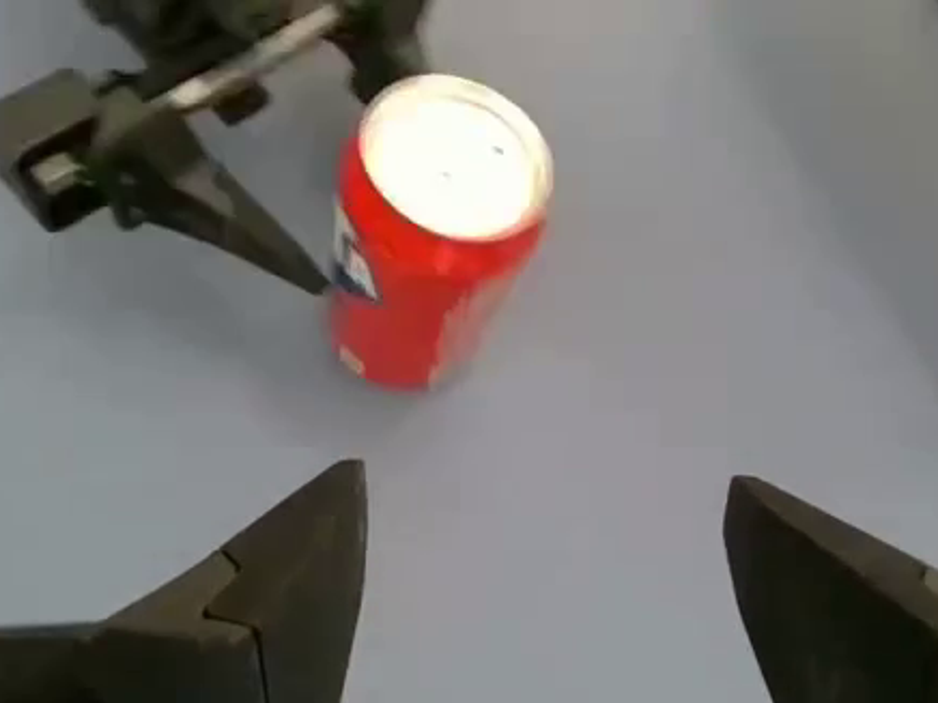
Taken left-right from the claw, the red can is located 23 millimetres left.
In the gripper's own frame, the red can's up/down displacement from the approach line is 42 millimetres up.
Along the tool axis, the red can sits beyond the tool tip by 94 millimetres.
